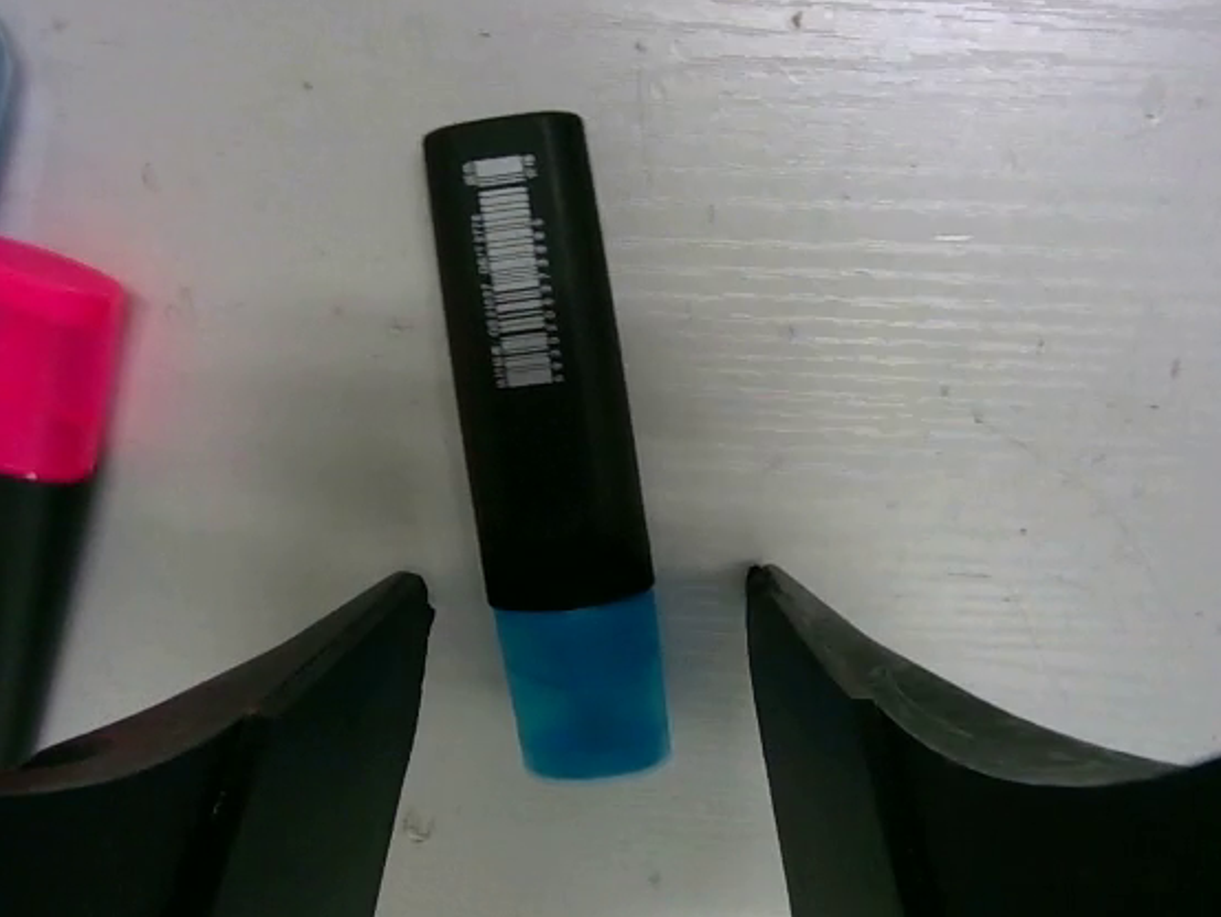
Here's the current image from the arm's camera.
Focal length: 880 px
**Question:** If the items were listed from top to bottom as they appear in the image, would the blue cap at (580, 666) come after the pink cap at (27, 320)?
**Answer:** yes

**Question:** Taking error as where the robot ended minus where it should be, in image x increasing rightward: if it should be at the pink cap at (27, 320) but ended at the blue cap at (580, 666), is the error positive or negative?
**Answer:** positive

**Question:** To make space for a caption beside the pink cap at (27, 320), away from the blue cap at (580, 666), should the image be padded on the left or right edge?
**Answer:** left

